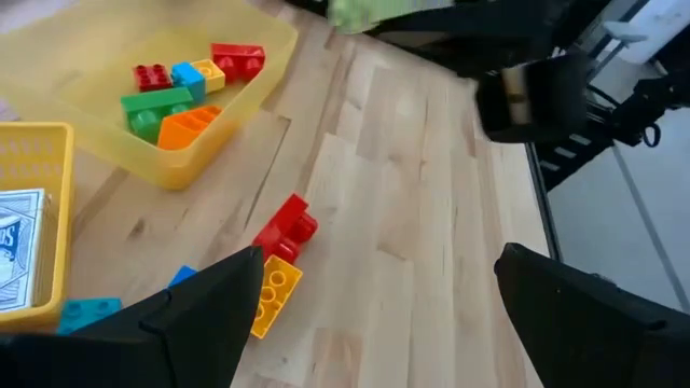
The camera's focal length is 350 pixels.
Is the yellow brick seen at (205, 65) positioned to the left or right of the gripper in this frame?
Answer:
left
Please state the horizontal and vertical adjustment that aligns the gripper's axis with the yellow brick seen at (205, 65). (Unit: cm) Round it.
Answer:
left: 18cm, then up: 6cm
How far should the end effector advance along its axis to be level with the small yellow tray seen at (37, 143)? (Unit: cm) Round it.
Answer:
roughly 17cm
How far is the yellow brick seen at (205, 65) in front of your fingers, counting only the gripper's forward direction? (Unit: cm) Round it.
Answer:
roughly 34cm
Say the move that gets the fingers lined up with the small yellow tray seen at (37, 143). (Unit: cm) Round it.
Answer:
left: 25cm, then up: 0cm
